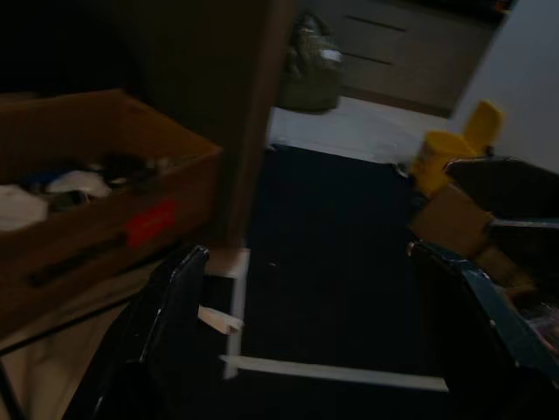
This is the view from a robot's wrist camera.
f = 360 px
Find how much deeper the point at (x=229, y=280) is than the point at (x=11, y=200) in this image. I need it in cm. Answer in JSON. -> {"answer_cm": 50.3}
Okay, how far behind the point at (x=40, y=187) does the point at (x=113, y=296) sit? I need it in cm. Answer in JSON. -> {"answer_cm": 33.1}
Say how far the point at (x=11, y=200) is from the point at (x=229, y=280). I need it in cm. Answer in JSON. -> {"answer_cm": 60.6}
